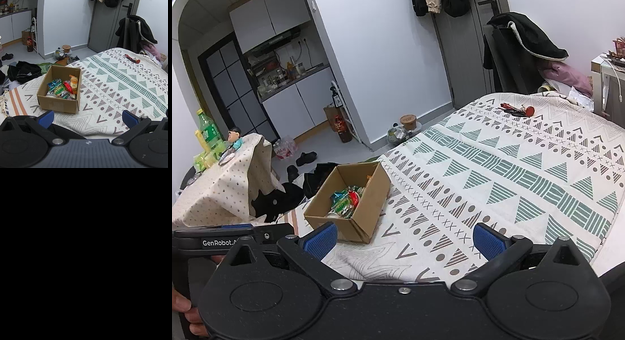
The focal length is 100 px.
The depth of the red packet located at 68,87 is 42 cm.
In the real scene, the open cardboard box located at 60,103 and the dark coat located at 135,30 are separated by 94 cm, point to point.
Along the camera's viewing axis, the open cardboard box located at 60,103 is 36 cm out.
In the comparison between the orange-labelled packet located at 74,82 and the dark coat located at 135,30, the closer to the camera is the orange-labelled packet.
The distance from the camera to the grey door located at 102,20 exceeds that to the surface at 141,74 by 81 cm.
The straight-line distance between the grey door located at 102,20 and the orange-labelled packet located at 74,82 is 150 cm.
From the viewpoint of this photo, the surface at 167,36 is 86 cm away.
